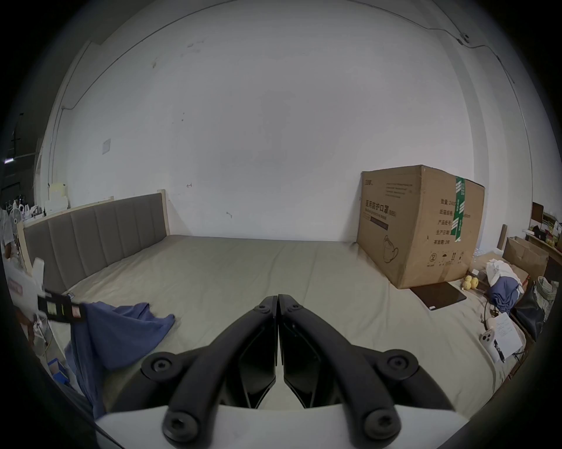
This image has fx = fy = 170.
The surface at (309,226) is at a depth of 114.2 centimetres.
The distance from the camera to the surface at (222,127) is 101.1 centimetres.
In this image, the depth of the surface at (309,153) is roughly 102.1 centimetres.
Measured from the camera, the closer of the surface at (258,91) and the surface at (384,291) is the surface at (384,291).
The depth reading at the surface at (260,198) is 111.8 centimetres.
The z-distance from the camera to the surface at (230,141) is 103.4 centimetres.
